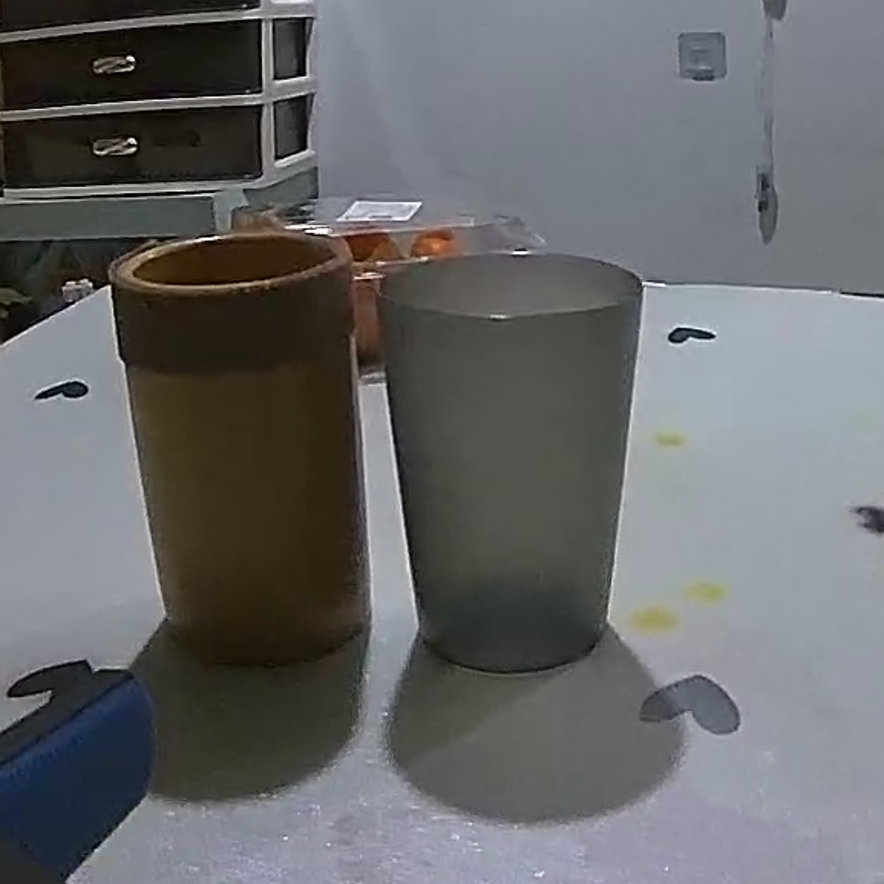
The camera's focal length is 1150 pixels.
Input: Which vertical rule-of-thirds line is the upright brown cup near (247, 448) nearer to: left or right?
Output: left
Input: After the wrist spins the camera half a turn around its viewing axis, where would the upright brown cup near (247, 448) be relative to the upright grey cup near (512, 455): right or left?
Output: right
